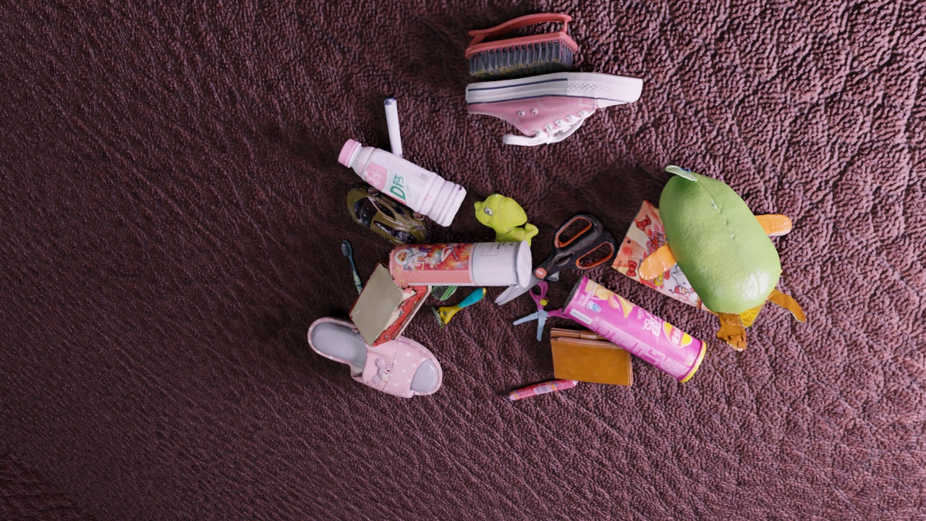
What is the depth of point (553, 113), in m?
0.818
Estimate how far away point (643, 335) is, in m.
0.979
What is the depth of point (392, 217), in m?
1.082
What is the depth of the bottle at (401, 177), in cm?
101.6
